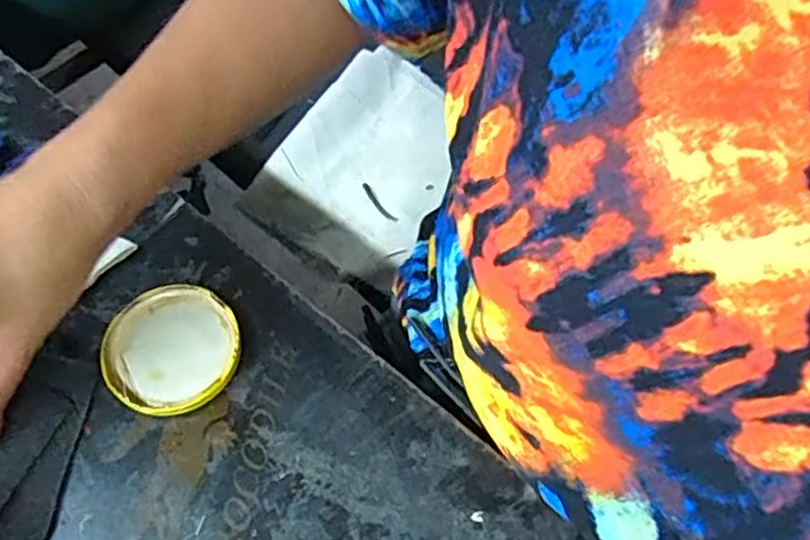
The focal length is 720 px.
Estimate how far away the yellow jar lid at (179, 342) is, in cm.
38.3
